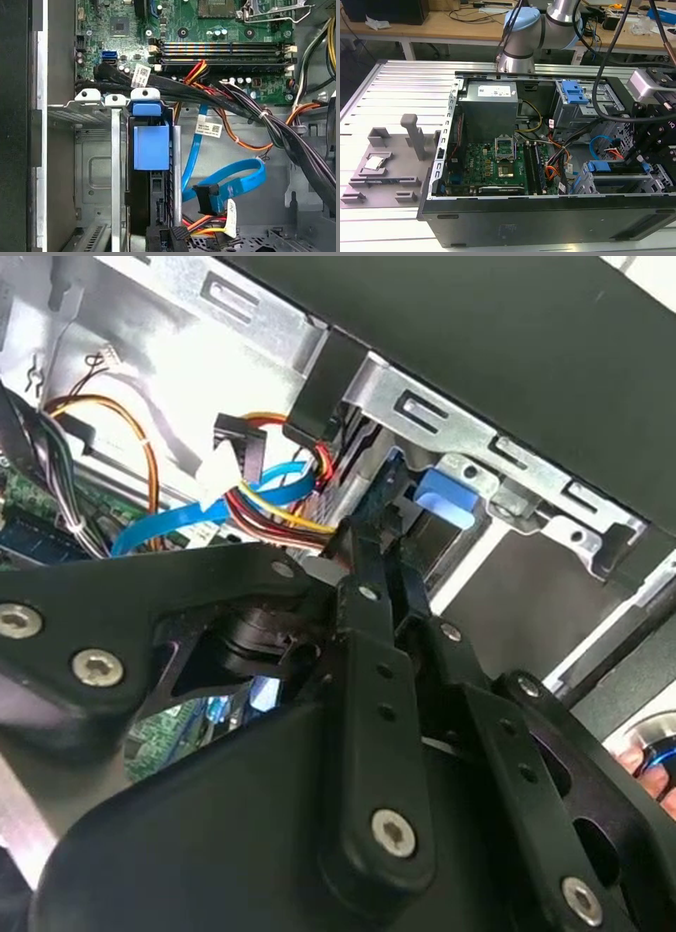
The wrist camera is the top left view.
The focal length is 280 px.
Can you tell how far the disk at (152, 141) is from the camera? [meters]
0.164 meters.

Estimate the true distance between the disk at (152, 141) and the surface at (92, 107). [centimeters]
4.8 centimeters.

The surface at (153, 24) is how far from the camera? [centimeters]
31.2 centimeters.

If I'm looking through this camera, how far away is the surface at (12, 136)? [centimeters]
14.0 centimeters.

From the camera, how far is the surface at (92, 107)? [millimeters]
179 millimeters.

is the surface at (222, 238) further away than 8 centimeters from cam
Yes.

